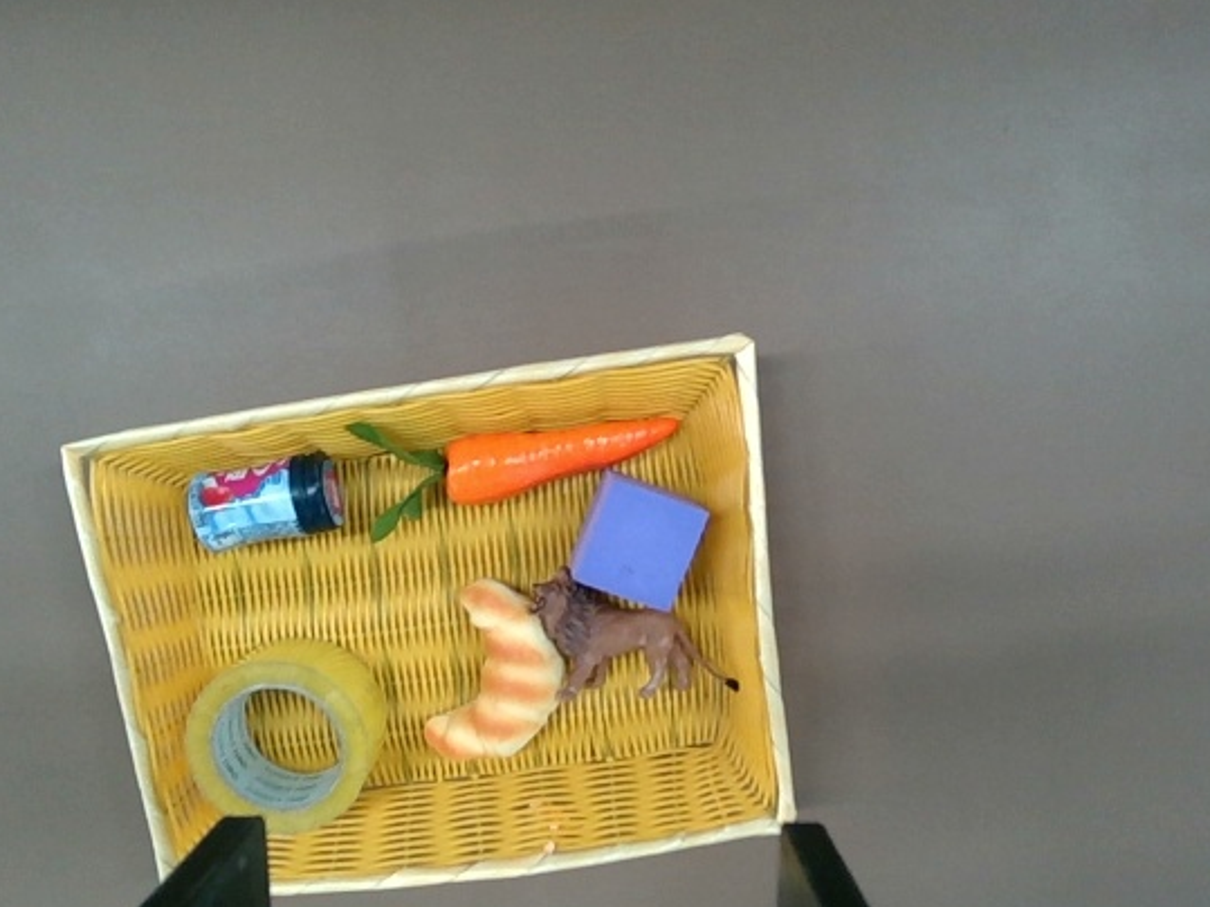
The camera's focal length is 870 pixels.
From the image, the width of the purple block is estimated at 2.4 inches.
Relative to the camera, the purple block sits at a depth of 19.1 inches.
